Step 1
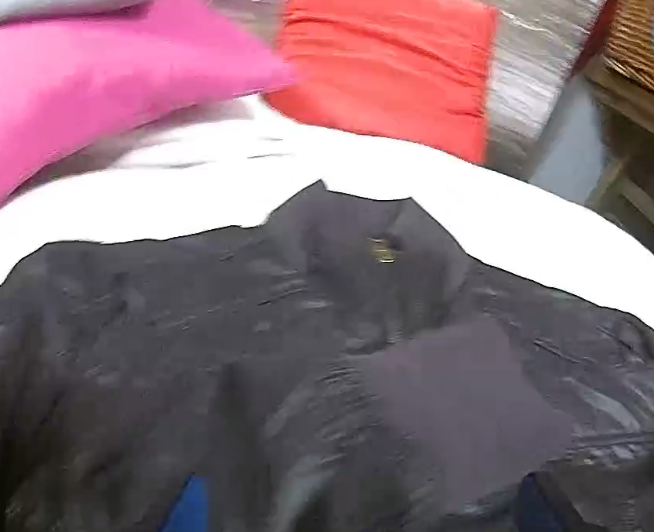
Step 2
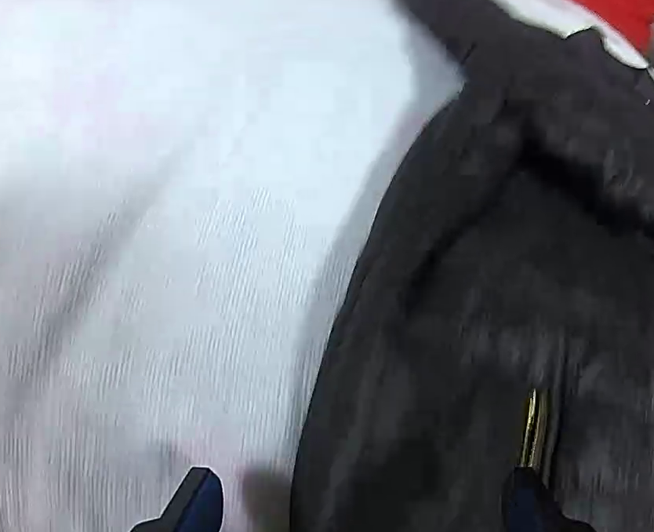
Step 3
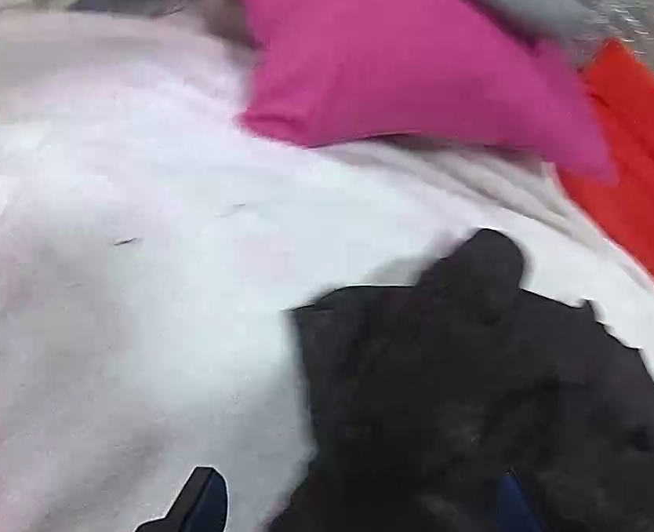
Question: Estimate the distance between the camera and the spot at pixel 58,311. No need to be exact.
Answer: 19 cm

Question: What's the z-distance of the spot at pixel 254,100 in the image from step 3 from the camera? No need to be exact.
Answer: 35 cm

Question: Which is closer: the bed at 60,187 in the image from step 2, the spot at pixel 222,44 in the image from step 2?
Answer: the bed at 60,187 in the image from step 2

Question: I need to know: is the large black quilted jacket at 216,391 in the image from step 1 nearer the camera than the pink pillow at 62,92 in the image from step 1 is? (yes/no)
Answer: yes

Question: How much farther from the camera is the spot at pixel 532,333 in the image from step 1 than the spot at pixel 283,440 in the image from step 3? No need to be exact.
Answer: 12 cm

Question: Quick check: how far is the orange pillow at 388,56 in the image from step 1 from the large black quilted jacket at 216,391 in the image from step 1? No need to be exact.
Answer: 71 cm

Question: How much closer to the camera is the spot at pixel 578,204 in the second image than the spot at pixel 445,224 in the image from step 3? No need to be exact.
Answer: 17 cm

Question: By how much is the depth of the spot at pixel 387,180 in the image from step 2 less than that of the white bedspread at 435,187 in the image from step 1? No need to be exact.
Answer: 37 cm

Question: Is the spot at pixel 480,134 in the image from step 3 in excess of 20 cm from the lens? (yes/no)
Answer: yes

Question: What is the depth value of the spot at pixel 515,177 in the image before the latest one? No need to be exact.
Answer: 20 cm

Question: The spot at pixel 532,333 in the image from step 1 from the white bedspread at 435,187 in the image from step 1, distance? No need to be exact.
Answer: 28 cm

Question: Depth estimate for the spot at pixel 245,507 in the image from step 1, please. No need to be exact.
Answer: 18 cm

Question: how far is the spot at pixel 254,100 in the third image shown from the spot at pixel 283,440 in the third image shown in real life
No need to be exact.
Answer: 26 cm

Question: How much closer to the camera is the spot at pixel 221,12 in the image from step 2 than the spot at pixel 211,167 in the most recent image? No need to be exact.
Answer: 7 cm

